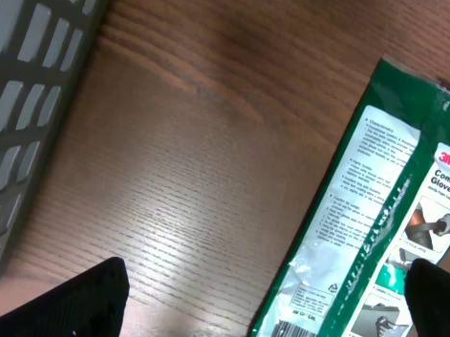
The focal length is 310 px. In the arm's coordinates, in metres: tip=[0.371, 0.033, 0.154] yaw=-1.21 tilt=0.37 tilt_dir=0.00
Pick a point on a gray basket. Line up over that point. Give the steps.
Gray basket: at (25, 31)
Going straight down, the gripper lands at: (235, 185)
Gap right in the image ≈ -0.098 m
Gap up in the image ≈ 0.086 m
Image right, in the arm's axes = (cos(yaw), sin(yaw)) = (cos(-1.21), sin(-1.21)) = (0.353, -0.936)
Image up, in the arm's axes = (-sin(yaw), cos(yaw)) = (0.936, 0.353)
Move = gap right × image right + gap up × image up = -0.098 × (0.353, -0.936) + 0.086 × (0.936, 0.353) = (0.046, 0.122) m
Target = tip + move = (0.371, 0.033) + (0.046, 0.122) = (0.417, 0.155) m
Length of the move = √(0.046² + 0.122²) = 0.130 m
Lined up before the move (within 0.02 m)? 0.130 ≥ 0.02, so no
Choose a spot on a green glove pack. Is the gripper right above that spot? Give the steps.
Green glove pack: at (421, 150)
Going straight down, the gripper lands at: (235, 185)
Gap right in the image ≈ 0.151 m
Gap up in the image ≈ 0.031 m
Image right, in the arm's axes = (cos(yaw), sin(yaw)) = (cos(-1.21), sin(-1.21)) = (0.353, -0.936)
Image up, in the arm's axes = (-sin(yaw), cos(yaw)) = (0.936, 0.353)
Move = gap right × image right + gap up × image up = 0.151 × (0.353, -0.936) + 0.031 × (0.936, 0.353) = (0.082, -0.130) m
Target = tip + move = (0.371, 0.033) + (0.082, -0.130) = (0.453, -0.097) m
Length of the move = √(0.082² + (-0.130)²) = 0.154 m
Lined up (within 0.02 m)? 0.154 ≥ 0.02, so no
